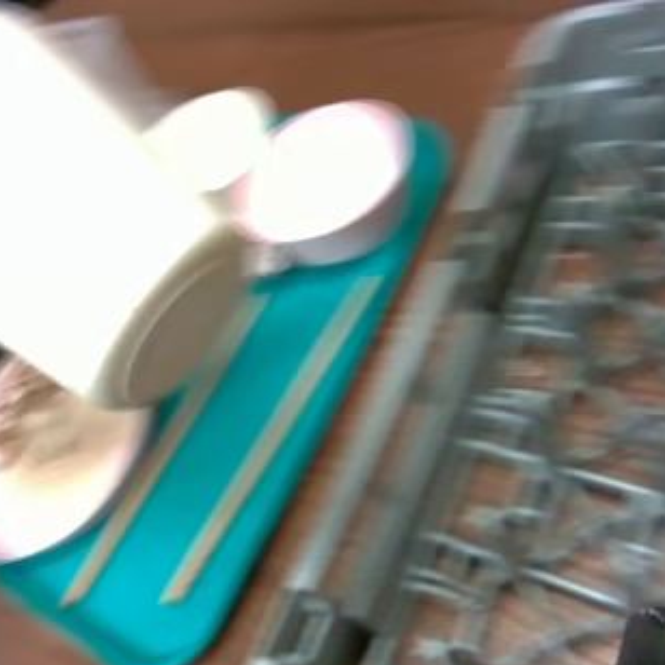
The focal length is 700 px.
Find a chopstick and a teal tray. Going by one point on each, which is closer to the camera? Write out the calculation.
Chopstick: pixel (333, 335), depth ≈ 45.6 cm
Teal tray: pixel (147, 638), depth ≈ 41.4 cm
Depths: 41.4 < 45.6
Closer to the camera: teal tray
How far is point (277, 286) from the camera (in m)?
0.500
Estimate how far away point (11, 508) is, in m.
0.504
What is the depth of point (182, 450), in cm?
47.0
